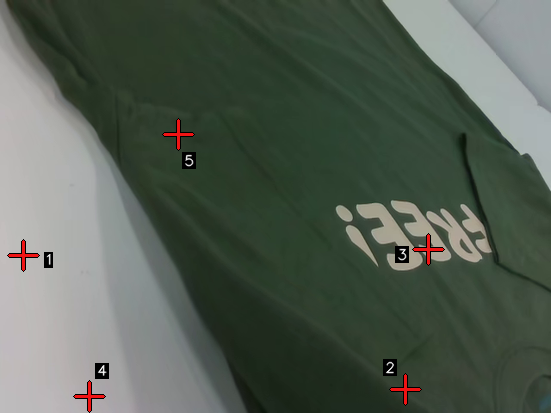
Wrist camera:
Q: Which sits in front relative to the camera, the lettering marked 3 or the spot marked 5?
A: The spot marked 5
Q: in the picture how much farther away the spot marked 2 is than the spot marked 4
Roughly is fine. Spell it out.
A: Seventy-nine millimetres
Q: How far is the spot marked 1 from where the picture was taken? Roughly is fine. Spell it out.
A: Two hundred six millimetres
